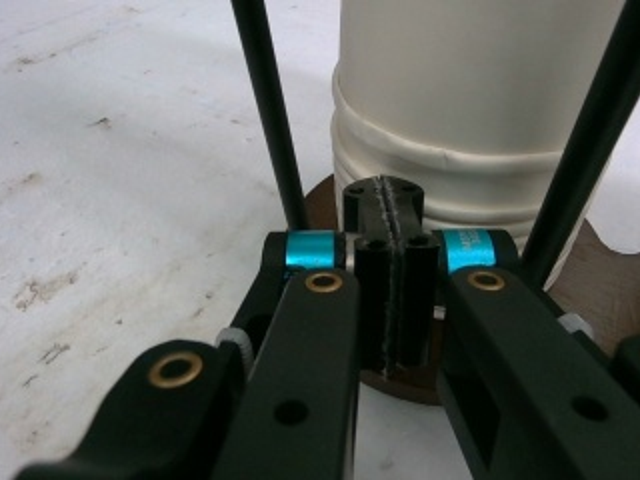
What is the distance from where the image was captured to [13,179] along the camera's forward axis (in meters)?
0.213

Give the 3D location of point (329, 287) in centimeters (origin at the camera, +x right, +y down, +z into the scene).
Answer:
(0.1, 0.7, 6.3)

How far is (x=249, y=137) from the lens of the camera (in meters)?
0.221

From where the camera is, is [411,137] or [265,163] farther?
[265,163]

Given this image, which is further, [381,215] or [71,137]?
[71,137]

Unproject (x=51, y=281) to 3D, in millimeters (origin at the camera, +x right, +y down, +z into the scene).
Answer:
(-100, 15, 166)

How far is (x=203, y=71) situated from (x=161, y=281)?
0.168 metres

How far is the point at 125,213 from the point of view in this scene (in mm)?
189

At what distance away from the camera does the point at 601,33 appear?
0.074 meters

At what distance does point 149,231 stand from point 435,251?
141mm

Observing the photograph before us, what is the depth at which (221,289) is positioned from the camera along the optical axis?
0.156 m

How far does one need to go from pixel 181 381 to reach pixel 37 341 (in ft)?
0.416

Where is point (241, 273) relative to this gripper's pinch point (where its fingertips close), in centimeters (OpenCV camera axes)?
(-4.3, 0.6, 4.8)

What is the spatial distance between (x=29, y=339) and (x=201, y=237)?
6.6 centimetres

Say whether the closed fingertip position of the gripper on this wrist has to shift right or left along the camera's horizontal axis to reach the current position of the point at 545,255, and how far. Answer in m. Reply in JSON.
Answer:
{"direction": "right", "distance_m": 0.024}

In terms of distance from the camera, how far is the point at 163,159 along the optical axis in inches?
8.42

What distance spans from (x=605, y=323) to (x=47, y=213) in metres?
0.216

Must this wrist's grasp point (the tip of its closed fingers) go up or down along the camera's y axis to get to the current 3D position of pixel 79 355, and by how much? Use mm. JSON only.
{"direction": "down", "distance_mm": 31}

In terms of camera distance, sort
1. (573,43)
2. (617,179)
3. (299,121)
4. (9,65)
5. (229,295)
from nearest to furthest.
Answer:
(573,43)
(229,295)
(617,179)
(299,121)
(9,65)

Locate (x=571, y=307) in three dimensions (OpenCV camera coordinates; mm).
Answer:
(75, 20, 125)

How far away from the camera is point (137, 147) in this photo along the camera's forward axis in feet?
0.732

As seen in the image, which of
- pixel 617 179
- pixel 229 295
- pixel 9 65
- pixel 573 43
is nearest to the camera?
pixel 573 43

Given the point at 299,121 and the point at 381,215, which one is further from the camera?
the point at 299,121

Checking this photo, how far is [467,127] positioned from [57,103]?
264 mm

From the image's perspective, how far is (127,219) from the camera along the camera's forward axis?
186 mm

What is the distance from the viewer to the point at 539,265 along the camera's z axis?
0.247ft

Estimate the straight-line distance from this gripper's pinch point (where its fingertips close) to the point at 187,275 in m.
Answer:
0.081
